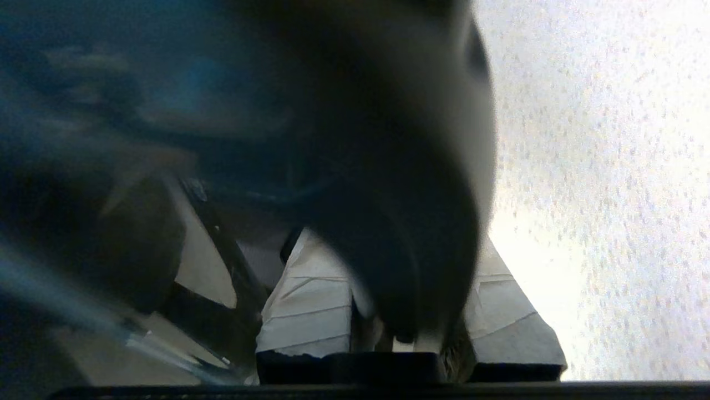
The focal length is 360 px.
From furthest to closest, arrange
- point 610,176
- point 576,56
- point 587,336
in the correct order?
1. point 576,56
2. point 610,176
3. point 587,336

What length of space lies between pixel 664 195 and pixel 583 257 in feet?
0.253

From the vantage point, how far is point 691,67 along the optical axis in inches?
11.46

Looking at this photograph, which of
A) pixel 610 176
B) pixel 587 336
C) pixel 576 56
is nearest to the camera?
pixel 587 336

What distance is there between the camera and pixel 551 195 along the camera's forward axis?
0.250 metres

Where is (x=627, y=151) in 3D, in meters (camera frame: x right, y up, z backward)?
(0.199, 0.036, -0.259)

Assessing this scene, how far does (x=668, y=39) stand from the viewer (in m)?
0.310

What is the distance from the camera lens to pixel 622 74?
0.296 metres

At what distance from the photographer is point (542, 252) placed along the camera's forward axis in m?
0.231

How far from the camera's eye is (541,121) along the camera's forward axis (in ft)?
0.925

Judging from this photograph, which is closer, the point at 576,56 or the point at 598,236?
the point at 598,236

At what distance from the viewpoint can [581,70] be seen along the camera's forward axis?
304 mm

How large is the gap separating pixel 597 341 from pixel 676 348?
0.040 metres

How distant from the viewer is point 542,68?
310 mm

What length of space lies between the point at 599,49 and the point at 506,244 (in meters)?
0.215

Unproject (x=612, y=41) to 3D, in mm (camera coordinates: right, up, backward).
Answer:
(230, 143, -316)

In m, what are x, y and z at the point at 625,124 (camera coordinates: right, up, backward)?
(0.208, 0.059, -0.271)

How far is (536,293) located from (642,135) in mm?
154

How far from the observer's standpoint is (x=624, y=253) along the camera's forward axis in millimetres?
224

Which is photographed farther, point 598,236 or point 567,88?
point 567,88

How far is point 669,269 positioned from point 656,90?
0.511 feet

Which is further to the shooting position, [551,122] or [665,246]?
[551,122]

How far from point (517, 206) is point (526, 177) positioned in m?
0.025
